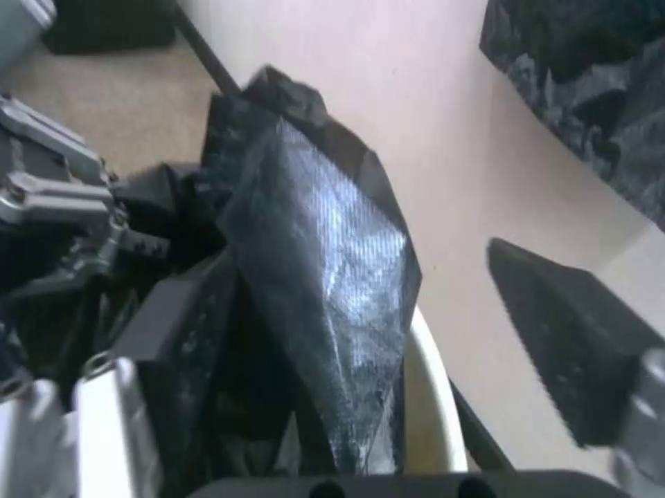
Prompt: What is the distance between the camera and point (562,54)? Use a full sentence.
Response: Point (562,54) appears at a camera distance of 11.7 in.

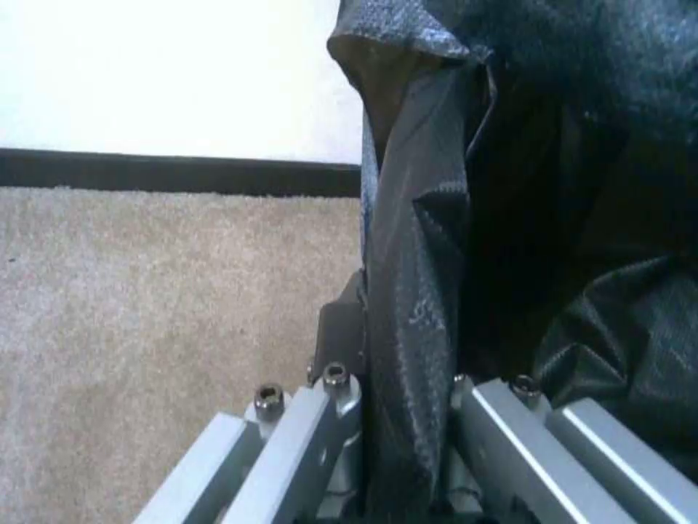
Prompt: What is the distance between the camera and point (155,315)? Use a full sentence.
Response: Point (155,315) appears at a camera distance of 19.3 in.

